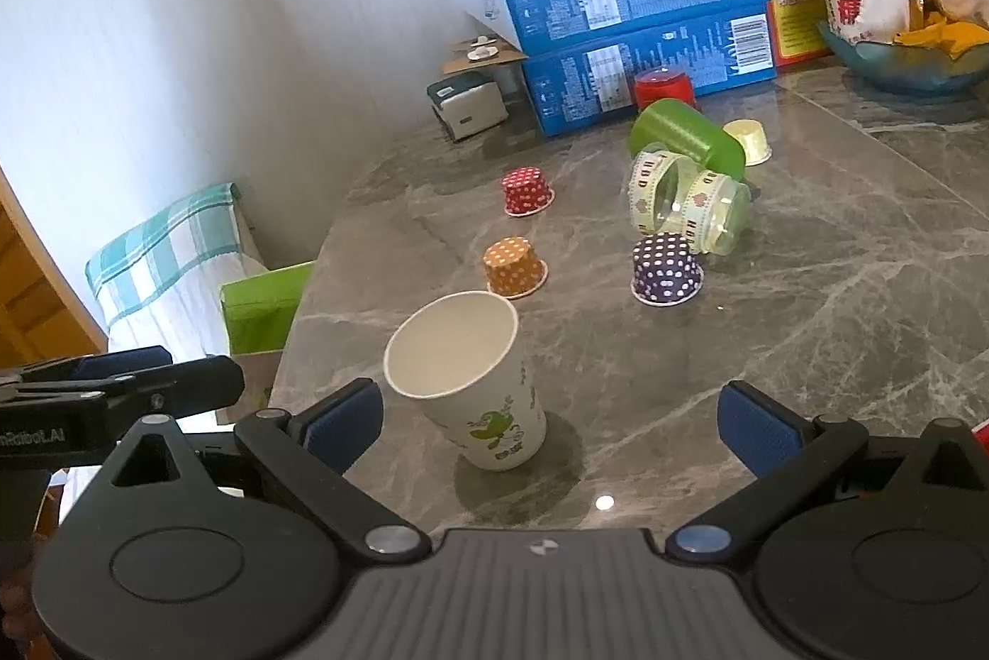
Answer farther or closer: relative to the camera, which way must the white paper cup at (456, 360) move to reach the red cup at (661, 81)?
Farther
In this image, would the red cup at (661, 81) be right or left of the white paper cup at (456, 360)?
Right
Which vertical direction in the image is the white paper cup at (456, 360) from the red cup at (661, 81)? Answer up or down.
Down
